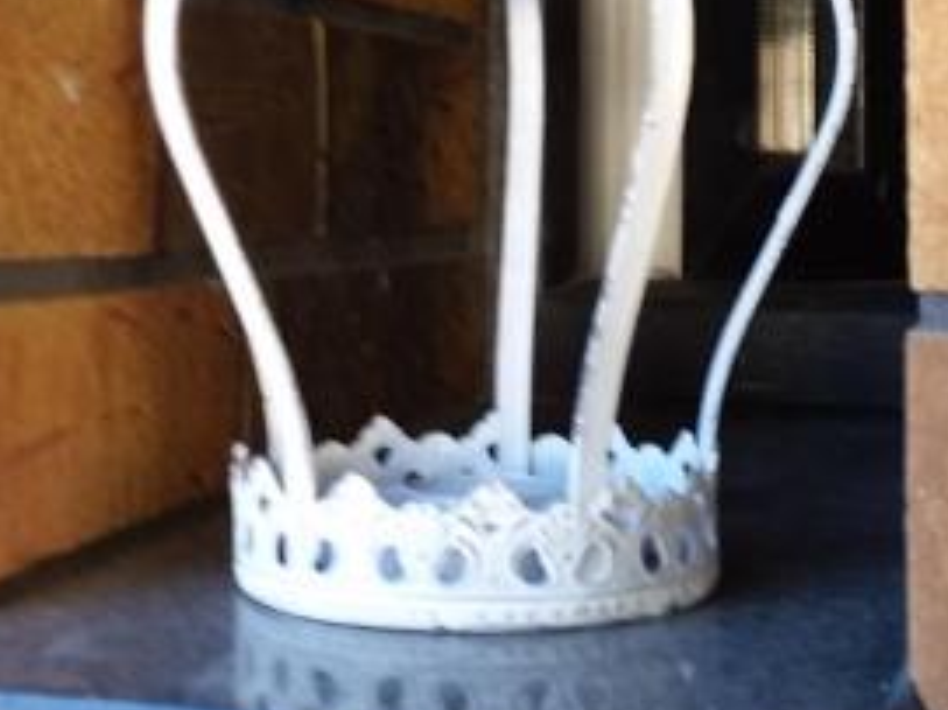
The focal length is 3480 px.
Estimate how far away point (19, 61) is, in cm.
70.3
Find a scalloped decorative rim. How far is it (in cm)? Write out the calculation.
Pixel: (477, 533)
Endpoints: (236, 533), (715, 533)
Span in pixels = 715 - 236 = 479 px
True span ~ 9.1 cm
Distance = focal length * true span / span in pixels = 3480 * 9.1 / 479 = 66.1 cm
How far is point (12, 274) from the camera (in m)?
0.701
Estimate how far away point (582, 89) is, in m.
0.966
